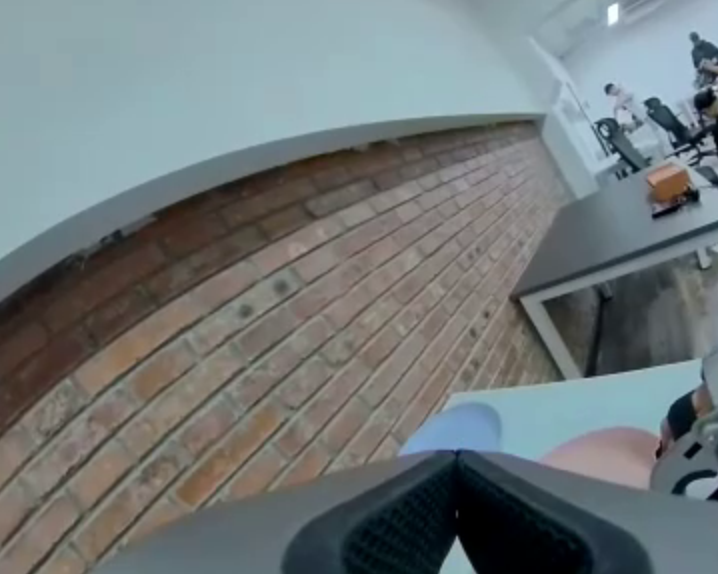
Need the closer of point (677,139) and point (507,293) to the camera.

point (507,293)

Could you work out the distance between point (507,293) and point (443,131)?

797 mm

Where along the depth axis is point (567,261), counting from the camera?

1022 mm

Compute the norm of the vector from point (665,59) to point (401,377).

6314 mm

